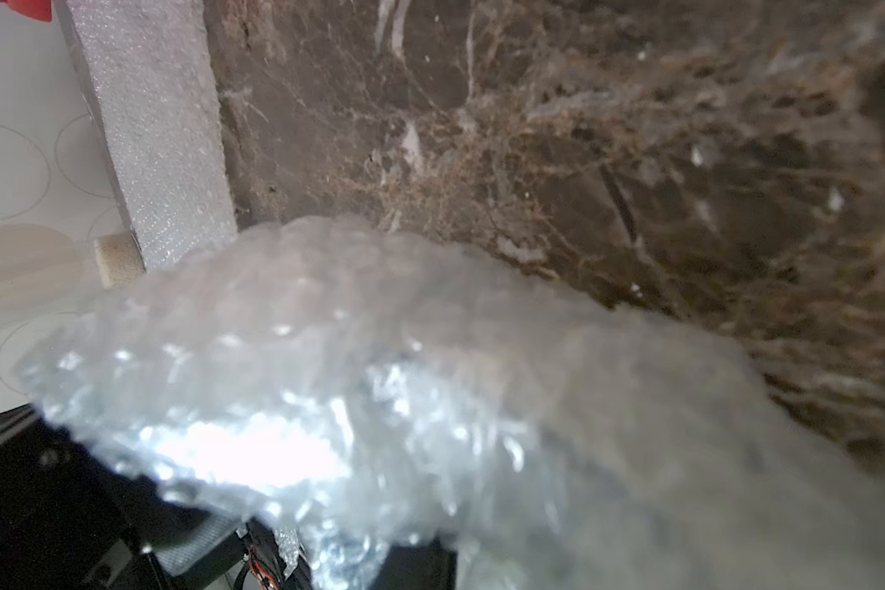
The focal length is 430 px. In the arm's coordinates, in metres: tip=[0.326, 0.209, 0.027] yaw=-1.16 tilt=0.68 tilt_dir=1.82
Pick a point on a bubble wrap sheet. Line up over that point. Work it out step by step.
Bubble wrap sheet: pixel (139, 18)
Where the gripper would land: (567, 403)
Gap right in the image ~ -0.291 m
Gap up in the image ~ 0.100 m
Image right, in the arm's axes = (cos(yaw), sin(yaw)) = (cos(-1.16), sin(-1.16)) = (0.399, -0.917)
Image up, in the arm's axes = (-sin(yaw), cos(yaw)) = (0.917, 0.399)
Move = gap right * image right + gap up * image up = -0.291 * (0.399, -0.917) + 0.100 * (0.917, 0.399) = (-0.024, 0.307) m
Target = tip + move = (0.326, 0.209) + (-0.024, 0.307) = (0.302, 0.516) m
Length of the move = sqrt((-0.024)**2 + 0.307**2) = 0.308 m
Already lined up (within 0.02 m)? 0.308 >= 0.02, so no
